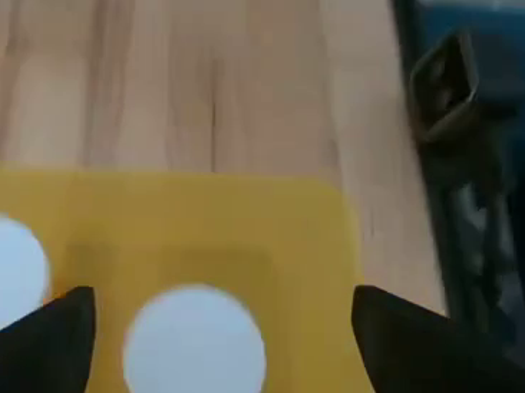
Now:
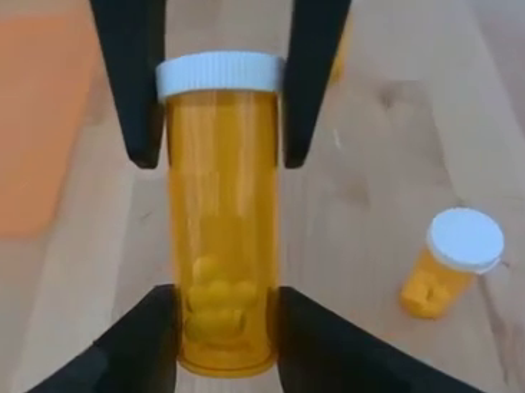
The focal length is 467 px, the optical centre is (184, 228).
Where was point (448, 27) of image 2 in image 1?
out of view
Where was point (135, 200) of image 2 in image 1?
out of view
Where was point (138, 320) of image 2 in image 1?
on the gripper
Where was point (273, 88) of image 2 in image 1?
out of view
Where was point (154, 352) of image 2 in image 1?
on the gripper
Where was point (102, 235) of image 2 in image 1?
out of view
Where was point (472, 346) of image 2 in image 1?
out of view
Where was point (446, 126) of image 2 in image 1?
out of view
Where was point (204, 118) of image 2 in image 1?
out of view
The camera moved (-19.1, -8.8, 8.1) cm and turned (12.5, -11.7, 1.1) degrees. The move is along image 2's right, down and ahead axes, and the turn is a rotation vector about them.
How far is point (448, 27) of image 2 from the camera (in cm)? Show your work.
Same point in image 1: out of view, so can't triangulate
Depth by eye ≈ 32.9 cm
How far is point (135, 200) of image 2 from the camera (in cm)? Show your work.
Same point in image 1: out of view, so can't triangulate
Depth by eye ≈ 28.8 cm
